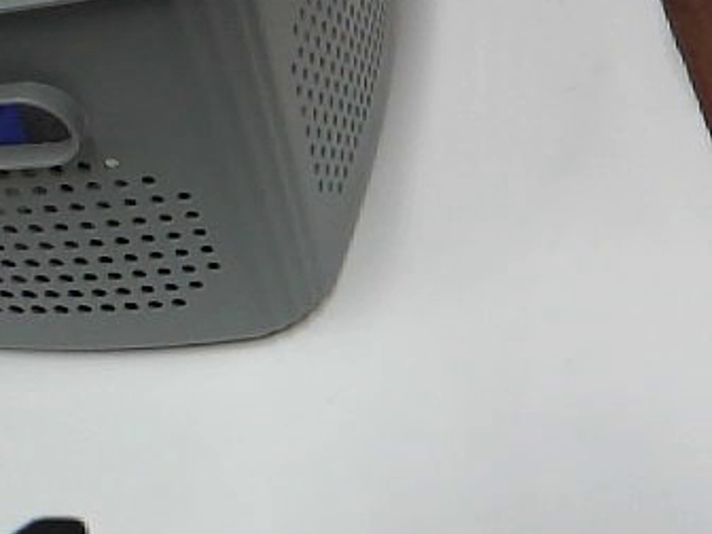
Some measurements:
Question: how far away is point column 410, row 11 from the camera in this shot
Answer: By my estimate, point column 410, row 11 is 24.7 inches from the camera.

Question: how far away is point column 45, row 471 from the camera in this shot
Answer: By my estimate, point column 45, row 471 is 17.5 inches from the camera.

Question: how far away is point column 168, row 397 from the camera in this shot
Answer: By my estimate, point column 168, row 397 is 18.2 inches from the camera.

Question: how far away is point column 37, row 28 from the camera in this shot
Answer: By my estimate, point column 37, row 28 is 12.5 inches from the camera.

